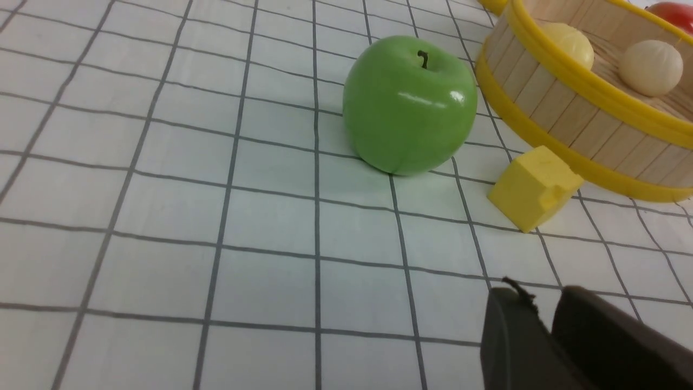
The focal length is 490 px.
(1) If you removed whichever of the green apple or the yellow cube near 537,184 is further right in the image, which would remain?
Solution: the green apple
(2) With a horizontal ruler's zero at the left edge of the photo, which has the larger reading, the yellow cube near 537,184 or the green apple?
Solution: the yellow cube
